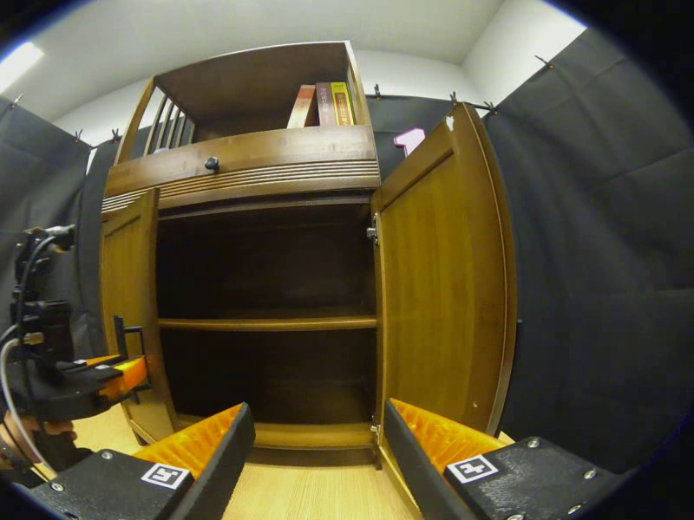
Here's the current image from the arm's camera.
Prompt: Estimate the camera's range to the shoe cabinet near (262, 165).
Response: about 0.451 m

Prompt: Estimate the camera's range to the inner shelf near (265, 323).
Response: about 0.429 m

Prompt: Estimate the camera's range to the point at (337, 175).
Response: about 0.453 m

